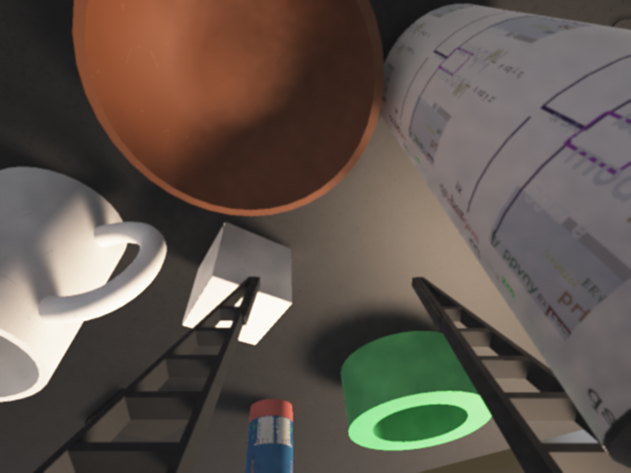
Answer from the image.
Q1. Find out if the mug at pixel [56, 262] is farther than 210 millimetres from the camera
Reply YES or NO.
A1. NO

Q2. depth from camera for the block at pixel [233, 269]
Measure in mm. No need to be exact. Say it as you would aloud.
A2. one hundred fifty-one millimetres

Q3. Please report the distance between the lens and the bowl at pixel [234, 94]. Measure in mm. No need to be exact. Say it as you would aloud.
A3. one hundred twenty-eight millimetres

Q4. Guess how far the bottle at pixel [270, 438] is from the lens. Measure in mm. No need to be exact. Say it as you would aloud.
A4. two hundred eighty-five millimetres

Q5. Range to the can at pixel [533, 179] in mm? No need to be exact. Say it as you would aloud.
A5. fifty millimetres

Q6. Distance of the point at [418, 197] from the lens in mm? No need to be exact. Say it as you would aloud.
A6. one hundred seventy-two millimetres

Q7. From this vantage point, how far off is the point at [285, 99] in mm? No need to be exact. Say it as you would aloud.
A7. one hundred thirty-one millimetres

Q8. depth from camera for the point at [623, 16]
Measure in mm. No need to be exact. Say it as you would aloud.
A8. one hundred twenty-four millimetres

